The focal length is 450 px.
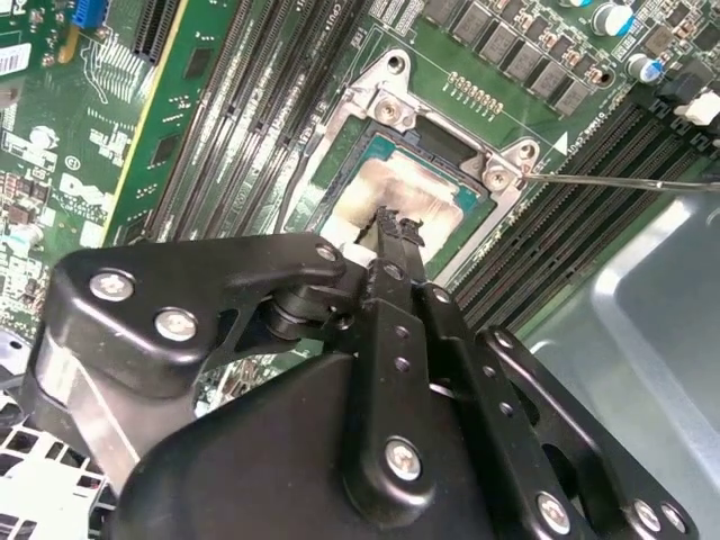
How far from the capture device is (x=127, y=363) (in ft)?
0.209

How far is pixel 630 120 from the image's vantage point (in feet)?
0.493

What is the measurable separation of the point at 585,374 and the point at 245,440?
15.6 cm

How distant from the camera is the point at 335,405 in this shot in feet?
0.244

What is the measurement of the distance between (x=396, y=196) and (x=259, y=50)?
0.065m

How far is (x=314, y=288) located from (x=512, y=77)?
0.096 meters

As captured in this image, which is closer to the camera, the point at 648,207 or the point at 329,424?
the point at 329,424

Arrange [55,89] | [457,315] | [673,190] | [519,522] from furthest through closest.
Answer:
[673,190] > [55,89] > [457,315] > [519,522]

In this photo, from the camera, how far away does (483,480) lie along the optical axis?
0.241ft

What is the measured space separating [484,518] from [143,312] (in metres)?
0.061

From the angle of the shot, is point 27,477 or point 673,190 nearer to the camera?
point 673,190

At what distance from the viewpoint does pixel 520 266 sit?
184 mm

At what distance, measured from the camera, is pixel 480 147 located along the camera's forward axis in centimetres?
15.1

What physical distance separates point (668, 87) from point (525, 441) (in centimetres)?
12.2

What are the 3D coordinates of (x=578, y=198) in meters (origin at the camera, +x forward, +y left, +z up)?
(0.166, -0.083, 0.026)

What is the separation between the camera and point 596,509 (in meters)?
0.085

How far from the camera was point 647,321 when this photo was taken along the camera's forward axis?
16.3cm

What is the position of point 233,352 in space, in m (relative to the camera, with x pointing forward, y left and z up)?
(0.099, 0.028, -0.019)

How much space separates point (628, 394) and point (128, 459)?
0.160m

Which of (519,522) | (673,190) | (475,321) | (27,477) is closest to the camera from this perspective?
(519,522)

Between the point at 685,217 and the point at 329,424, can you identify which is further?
the point at 685,217

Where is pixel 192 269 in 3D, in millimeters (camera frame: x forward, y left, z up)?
(82, 30, 0)

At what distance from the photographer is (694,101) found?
13.5 cm
